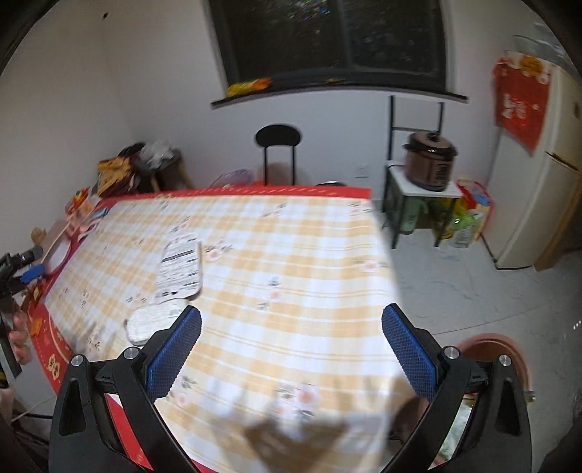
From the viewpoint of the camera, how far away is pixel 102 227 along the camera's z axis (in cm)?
68.4

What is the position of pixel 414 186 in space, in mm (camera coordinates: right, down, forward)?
(658, -291, 1022)

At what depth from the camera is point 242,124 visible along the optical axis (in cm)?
122.3

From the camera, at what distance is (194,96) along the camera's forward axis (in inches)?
42.78

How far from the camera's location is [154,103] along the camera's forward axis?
43.39 inches

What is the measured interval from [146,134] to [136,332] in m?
1.55

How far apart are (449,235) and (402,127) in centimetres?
76.2

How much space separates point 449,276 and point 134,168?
206.1cm

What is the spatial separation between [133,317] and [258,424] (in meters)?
0.31

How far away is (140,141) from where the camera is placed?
1303 mm

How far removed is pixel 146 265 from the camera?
47.9 cm

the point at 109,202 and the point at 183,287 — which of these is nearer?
the point at 183,287

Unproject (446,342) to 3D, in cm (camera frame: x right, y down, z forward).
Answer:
(79.1, 50.5, 83.5)

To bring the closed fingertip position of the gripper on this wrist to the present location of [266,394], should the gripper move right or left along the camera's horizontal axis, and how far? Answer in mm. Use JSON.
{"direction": "left", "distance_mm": 33}

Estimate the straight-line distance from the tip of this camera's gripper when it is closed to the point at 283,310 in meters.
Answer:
0.23

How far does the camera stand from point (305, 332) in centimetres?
31.7

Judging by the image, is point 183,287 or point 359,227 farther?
point 359,227

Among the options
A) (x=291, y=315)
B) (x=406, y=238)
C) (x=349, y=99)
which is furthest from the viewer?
(x=406, y=238)

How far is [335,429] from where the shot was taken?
19.4 centimetres

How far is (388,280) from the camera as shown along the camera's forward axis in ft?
1.08

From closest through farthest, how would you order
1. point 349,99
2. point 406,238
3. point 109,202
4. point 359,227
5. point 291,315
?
1. point 291,315
2. point 359,227
3. point 109,202
4. point 349,99
5. point 406,238

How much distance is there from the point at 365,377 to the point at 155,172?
4.763ft

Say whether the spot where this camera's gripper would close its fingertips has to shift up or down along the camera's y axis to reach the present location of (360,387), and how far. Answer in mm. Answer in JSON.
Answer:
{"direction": "down", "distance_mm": 140}

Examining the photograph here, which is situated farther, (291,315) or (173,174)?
(173,174)

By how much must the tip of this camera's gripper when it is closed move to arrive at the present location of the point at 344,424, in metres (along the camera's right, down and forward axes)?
(0.064, 0.179, 0.066)

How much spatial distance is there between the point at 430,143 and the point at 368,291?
948 millimetres

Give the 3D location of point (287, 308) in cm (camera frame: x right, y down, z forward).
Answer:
(-0.3, 10.7, 35.1)
